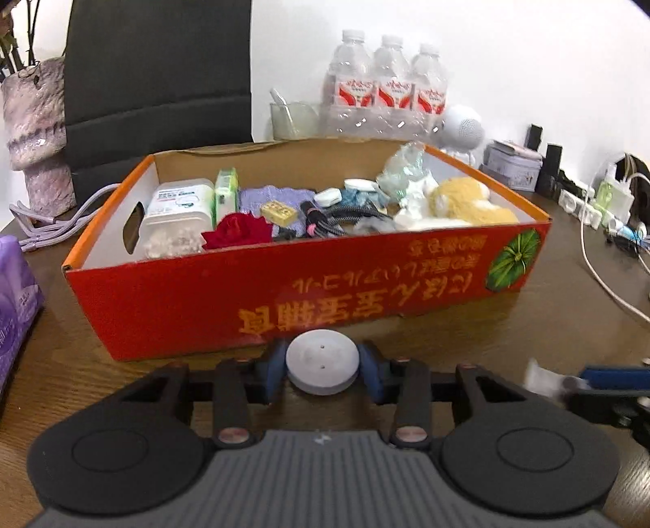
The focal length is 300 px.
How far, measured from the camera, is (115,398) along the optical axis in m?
0.065

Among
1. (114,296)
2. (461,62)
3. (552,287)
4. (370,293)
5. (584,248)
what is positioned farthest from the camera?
(461,62)

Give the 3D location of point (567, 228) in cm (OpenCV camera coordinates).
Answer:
(38.6, -7.0, 36.4)

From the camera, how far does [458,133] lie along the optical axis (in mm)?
417

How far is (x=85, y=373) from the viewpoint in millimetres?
137

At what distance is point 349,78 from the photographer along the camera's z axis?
14.07 inches

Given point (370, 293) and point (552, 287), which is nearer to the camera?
point (370, 293)

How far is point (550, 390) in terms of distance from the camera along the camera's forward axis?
144 millimetres

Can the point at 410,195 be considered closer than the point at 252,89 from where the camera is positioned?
Yes

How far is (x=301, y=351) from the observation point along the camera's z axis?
0.500 feet

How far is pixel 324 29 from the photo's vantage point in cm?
34.4

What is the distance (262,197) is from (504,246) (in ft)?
0.768

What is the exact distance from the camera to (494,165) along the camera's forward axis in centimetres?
49.6

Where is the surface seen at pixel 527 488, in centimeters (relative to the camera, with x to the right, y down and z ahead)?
(3.6, 3.9, 3.4)

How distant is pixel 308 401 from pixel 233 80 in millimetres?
327

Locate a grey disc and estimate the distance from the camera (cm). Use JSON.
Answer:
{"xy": [322, 362], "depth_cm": 14.8}

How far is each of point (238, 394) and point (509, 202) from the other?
10.26 inches

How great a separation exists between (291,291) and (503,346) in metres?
0.148
